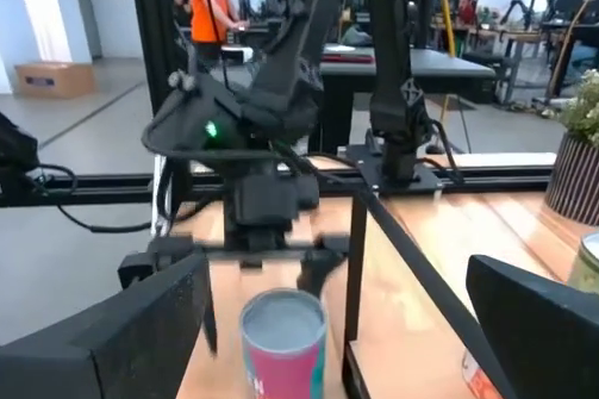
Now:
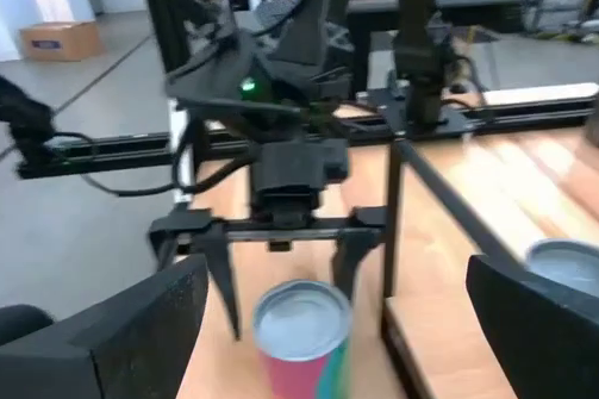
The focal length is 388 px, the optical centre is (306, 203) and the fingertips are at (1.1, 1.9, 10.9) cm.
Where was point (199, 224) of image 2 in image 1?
[180, 247]
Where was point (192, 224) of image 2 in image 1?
[174, 247]
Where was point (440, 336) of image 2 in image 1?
[400, 381]
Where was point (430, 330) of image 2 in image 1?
[390, 376]
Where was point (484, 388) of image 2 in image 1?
out of view
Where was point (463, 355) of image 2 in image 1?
out of view
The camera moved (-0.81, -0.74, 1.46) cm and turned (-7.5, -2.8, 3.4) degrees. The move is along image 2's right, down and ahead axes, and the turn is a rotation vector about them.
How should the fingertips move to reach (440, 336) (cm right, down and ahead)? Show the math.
Match in image 1: (400, 381)
Lens distortion: small
Without the rotation = (400, 381) rotated by (7.5, 2.8, -3.4) degrees = (424, 319)
Disparity in y = 319 - 336 = -17 px
Pixels from centre = 319 - 203 = 116 px
Depth = (focal length · move down - pixels from centre · move ahead) / disparity = (388 · (-0.74) - 116 · 1.46) / (-17) = (-287.12 - 169.36) / (-17) = -456.48 / (-17) = 26.9 cm
Right of the camera = (x - centre x) · depth / focal length = (440 - 306) · 26.9 / 388 = 9.3 cm
Down from the camera = (y - centre y) · depth / focal length = (336 - 203) · 26.9 / 388 = 9.2 cm
Offset = (right, down, depth) - fingertips = (9.3, 9.2, 26.9) - (1.1, 1.9, 10.9) = (8.2, 7.3, 16.0) cm
Would closing now pinch that exact spot? no
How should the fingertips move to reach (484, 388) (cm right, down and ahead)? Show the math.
Match in image 1: out of view, so can't triangulate
Depth by eye ≈ 23.9 cm
Right of the camera ≈ 11.1 cm
Down from the camera ≈ 11.6 cm
Offset = (right, down, depth) - fingertips = (11.1, 11.6, 23.9) - (1.1, 1.9, 10.9) = (10.0, 9.7, 13.0) cm
Would closing now pinch that exact spot? no
